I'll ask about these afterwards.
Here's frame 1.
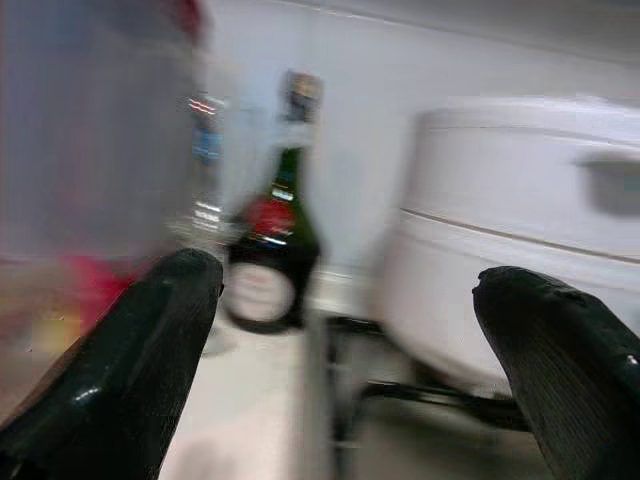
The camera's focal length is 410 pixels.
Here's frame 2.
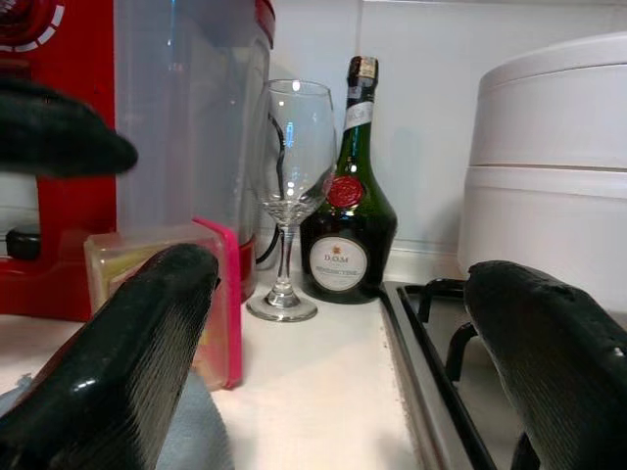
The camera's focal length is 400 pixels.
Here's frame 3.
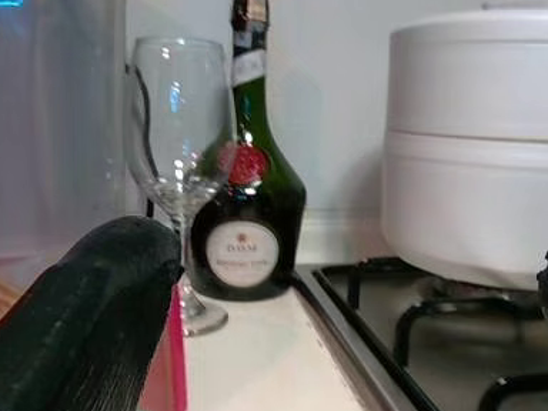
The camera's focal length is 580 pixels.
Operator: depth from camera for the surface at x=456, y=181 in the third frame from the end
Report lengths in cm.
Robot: Its depth is about 25.7cm.
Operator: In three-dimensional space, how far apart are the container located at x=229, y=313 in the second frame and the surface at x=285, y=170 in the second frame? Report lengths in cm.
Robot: 16.3cm
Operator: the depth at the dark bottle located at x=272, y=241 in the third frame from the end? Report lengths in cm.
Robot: Approximately 36.9cm.
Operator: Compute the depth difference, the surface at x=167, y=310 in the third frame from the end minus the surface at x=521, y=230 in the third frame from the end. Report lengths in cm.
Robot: Depth difference is -16.2cm.
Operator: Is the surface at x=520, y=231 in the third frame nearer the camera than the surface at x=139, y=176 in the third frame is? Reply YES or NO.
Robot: YES
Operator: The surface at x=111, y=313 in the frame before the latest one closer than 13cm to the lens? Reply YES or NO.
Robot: YES
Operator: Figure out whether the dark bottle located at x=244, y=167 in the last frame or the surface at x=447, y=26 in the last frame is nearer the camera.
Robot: The surface at x=447, y=26 in the last frame is closer to the camera.
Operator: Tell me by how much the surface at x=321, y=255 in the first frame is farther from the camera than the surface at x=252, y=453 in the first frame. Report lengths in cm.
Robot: Roughly 16.8cm farther from the camera.
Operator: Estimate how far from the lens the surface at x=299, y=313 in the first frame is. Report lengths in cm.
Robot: I'd say 39.6cm.
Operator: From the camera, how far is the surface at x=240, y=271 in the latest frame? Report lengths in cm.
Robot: It's roughly 47.0cm from the lens.
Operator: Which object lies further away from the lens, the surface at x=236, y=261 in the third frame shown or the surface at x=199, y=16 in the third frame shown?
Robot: The more distant is the surface at x=199, y=16 in the third frame shown.
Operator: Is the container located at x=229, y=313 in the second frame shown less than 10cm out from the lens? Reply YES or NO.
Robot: NO
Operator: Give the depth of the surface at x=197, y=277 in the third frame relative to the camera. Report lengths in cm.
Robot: Roughly 48.9cm.
